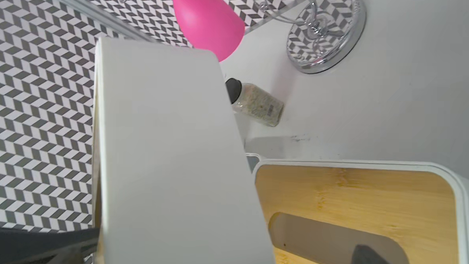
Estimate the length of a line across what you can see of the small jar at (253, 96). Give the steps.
Actual size ≈ 4.9 cm
Edge pixels: (246, 115), (258, 87)
Apparent size = sqrt((258 - 246)^2 + (115 - 87)^2) = 30 px
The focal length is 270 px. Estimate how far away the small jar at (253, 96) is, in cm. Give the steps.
Depth = focal length * actual size / apparent size = 270 * 4.9 / 30 = 44.1 cm
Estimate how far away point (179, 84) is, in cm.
12.1
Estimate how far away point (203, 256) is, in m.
0.087
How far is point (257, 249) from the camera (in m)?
0.095
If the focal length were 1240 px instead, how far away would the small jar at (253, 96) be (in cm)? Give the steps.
Depth = focal length * actual size / apparent size = 1240 * 4.9 / 30 = 202.5 cm
